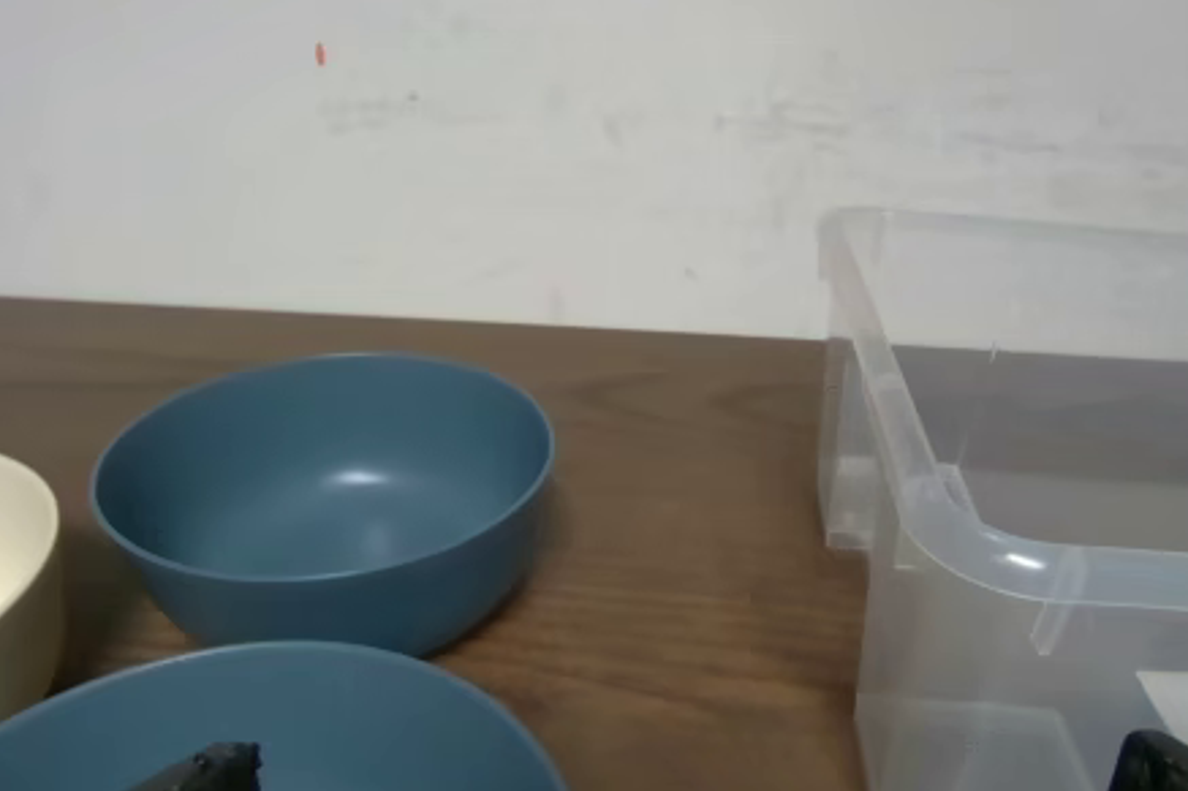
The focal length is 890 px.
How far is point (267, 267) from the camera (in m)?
0.586
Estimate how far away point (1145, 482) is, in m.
0.469
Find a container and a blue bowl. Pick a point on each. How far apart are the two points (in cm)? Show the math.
Container: at (1181, 438), depth ≈ 45.8 cm
Blue bowl: at (316, 496), depth ≈ 40.1 cm
Gap in the image plane ≈ 42.8 cm
Depth gap = 45.8 - 40.1 = 5.7 cm
Straight-line distance = sqrt(gap in the image plane^2 + depth gap^2) = sqrt(42.8^2 + 5.7^2) = 43.2 cm
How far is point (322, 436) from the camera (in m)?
0.403
